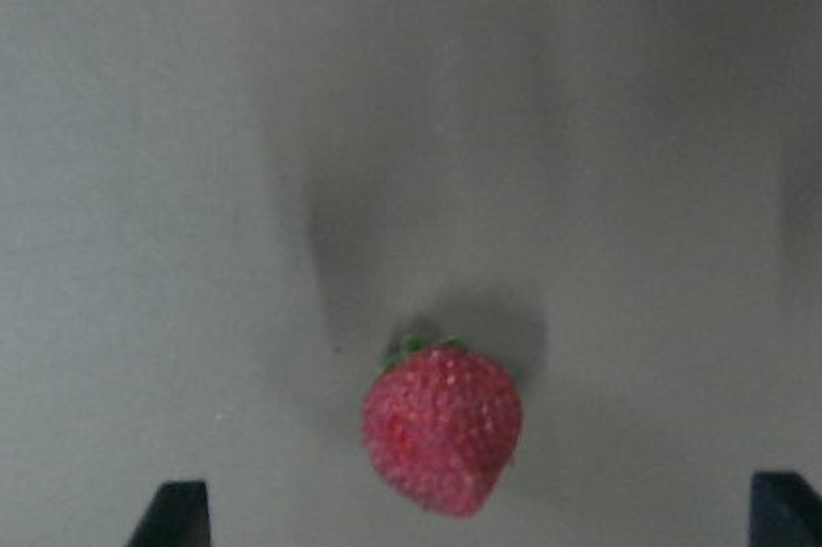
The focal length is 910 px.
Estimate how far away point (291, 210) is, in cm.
18.0
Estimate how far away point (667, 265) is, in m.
0.195
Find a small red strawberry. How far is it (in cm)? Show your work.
Location: (444, 414)
Endpoints: (400, 493), (478, 355)
Span in pixels = √((478 − 400)² + (493 − 355)²) = 159 px
Physical span ≈ 3.0 cm
Depth = focal length × physical span / span in pixels = 910 × 3.0 / 159 = 17.2 cm
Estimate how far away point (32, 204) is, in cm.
17.2
